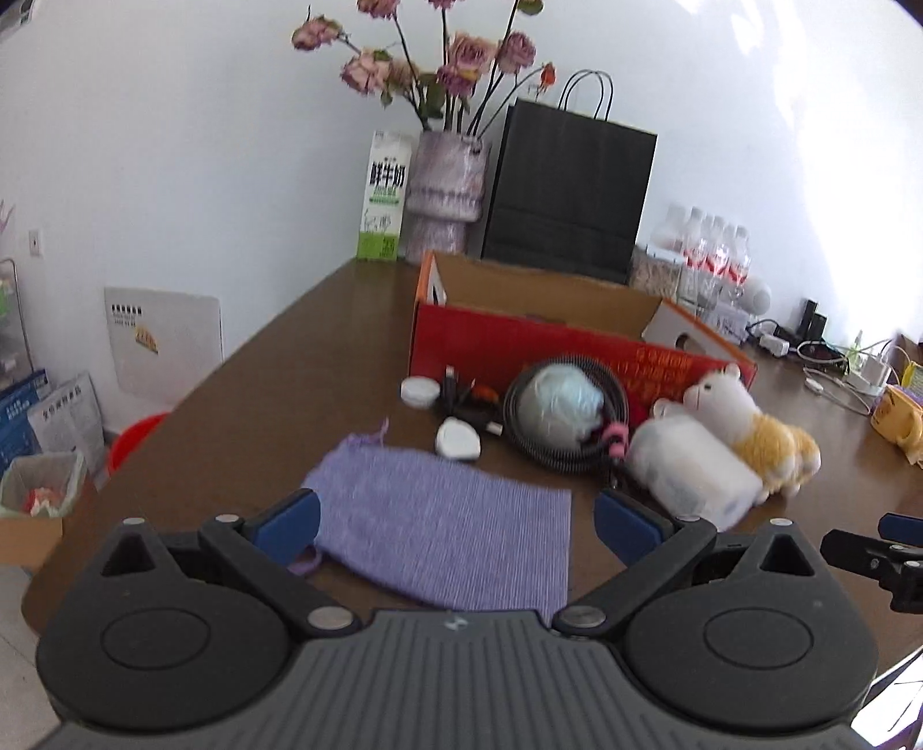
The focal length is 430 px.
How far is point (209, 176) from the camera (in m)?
0.747
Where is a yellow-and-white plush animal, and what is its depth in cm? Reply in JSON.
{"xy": [750, 427], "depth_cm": 26.7}
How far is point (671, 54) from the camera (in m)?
0.589
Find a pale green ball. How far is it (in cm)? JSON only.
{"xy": [557, 404], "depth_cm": 26.6}
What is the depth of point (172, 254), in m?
0.828
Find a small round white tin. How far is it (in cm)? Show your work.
Position in the image: (420, 391)
Endpoints: (400, 389), (439, 395)
Size in the image = sqrt((439 - 400)^2 + (395 - 389)^2) = 39 px
Actual size ≈ 2.9 cm
Distance = focal length * actual size / size in the image = 430 * 2.9 / 39 = 32.0 cm
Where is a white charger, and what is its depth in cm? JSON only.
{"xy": [459, 442], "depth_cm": 27.2}
